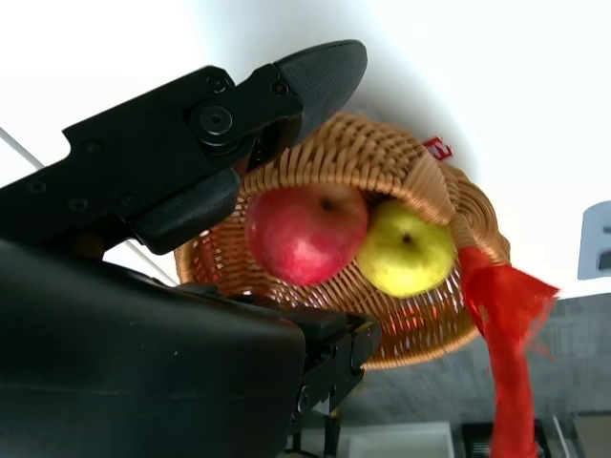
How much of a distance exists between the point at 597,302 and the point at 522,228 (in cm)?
171.1

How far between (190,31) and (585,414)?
3.35 meters

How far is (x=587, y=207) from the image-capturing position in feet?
0.92

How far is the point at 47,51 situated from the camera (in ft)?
0.72

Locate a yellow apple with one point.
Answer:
(406, 251)

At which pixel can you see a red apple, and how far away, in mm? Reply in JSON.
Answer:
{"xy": [305, 235], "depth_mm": 212}

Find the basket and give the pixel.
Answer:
[386,162]

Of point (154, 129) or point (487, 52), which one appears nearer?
point (154, 129)

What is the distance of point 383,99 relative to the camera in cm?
23.0

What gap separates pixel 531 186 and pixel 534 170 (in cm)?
1.5

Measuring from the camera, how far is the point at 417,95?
0.23 m

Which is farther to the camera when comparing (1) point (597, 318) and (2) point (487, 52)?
(1) point (597, 318)

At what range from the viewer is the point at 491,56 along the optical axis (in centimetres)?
20.7

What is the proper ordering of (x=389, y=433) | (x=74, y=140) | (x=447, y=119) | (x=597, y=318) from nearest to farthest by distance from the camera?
(x=74, y=140), (x=447, y=119), (x=597, y=318), (x=389, y=433)

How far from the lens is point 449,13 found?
0.634ft

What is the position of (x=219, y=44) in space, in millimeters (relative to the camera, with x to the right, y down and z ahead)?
(-51, -107, 212)

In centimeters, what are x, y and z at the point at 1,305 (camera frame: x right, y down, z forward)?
(-4.0, 1.0, 4.8)

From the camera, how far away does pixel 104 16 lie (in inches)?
8.05

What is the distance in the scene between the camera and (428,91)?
22.5 cm
